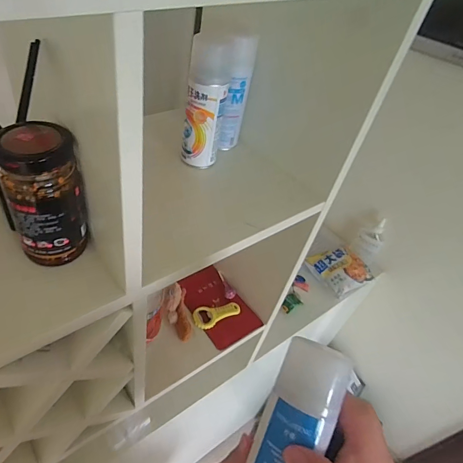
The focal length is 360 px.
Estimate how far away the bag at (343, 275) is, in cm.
105.6
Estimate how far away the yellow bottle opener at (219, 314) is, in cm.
71.1
